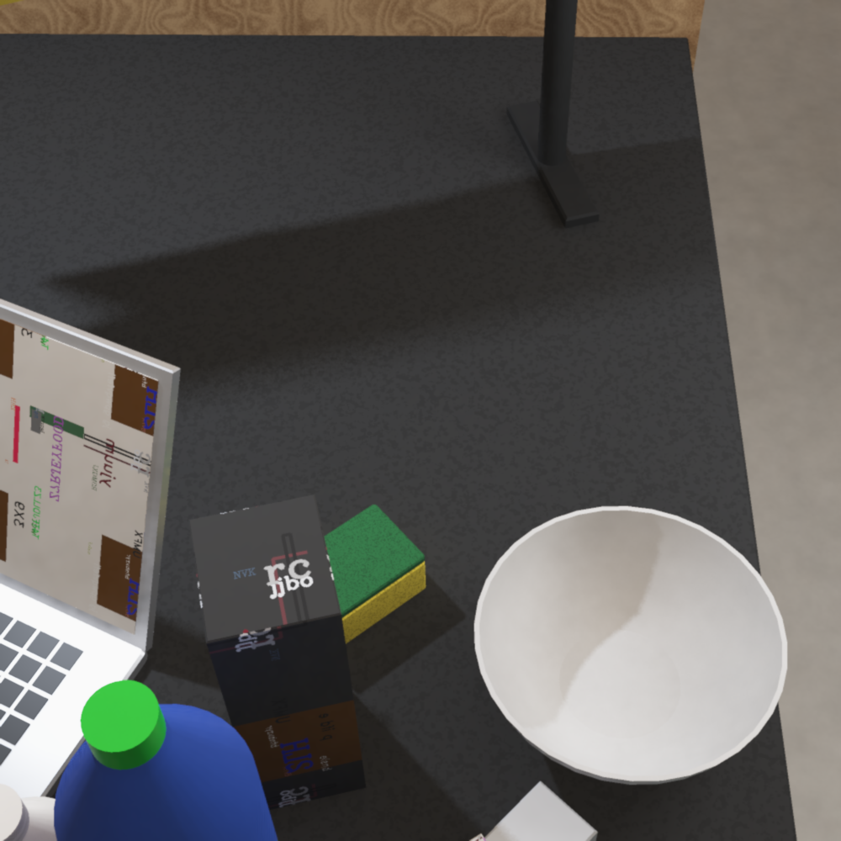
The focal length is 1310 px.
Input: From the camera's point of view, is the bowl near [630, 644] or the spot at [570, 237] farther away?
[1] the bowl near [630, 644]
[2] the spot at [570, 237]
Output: [2] the spot at [570, 237]
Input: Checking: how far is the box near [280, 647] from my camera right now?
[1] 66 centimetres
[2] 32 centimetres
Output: [1] 66 centimetres
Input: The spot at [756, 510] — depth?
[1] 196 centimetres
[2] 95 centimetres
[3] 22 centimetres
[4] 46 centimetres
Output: [1] 196 centimetres
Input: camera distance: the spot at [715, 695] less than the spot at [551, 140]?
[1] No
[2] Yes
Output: [2] Yes
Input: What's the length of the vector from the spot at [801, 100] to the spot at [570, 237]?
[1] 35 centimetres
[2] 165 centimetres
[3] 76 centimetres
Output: [2] 165 centimetres
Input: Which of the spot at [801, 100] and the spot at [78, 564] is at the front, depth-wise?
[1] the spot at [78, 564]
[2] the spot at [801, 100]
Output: [1] the spot at [78, 564]
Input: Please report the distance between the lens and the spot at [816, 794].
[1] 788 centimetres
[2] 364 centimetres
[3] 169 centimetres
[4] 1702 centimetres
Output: [3] 169 centimetres
